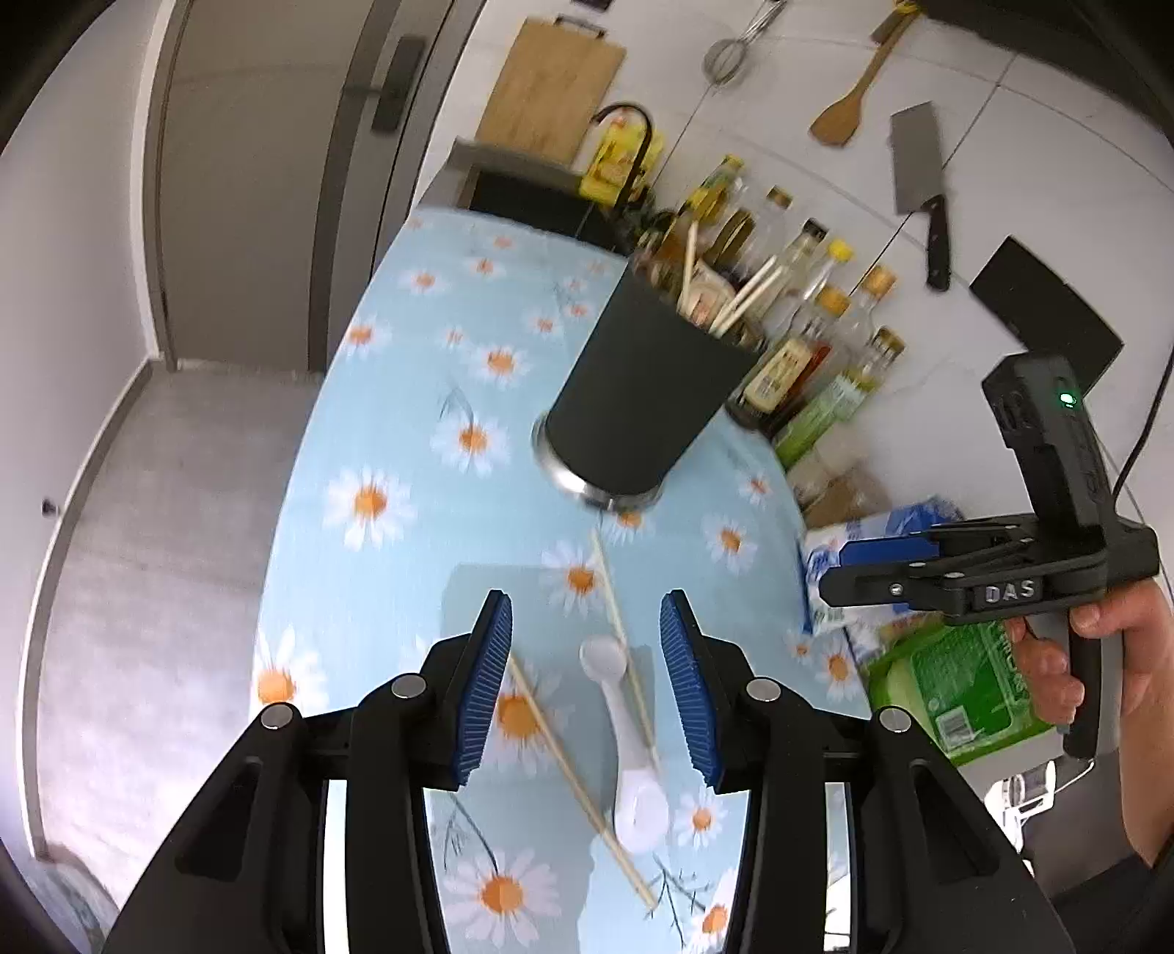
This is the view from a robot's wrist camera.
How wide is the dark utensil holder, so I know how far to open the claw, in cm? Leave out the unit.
9.9
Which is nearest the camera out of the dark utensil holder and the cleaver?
dark utensil holder
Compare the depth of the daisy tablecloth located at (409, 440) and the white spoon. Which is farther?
daisy tablecloth
